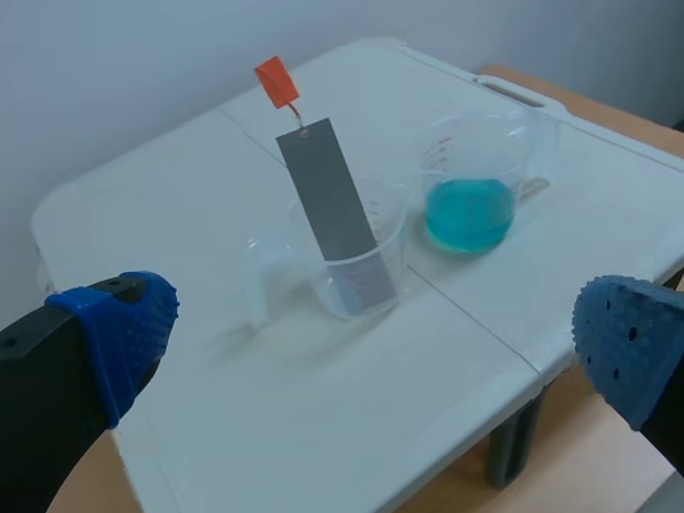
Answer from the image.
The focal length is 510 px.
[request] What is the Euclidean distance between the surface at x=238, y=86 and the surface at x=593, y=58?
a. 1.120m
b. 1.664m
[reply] a.
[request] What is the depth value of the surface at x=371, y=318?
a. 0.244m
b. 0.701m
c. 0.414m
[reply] c.
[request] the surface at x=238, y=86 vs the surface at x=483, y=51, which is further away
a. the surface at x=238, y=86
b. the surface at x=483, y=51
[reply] b.
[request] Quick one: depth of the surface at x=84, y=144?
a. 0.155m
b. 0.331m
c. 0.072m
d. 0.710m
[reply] d.
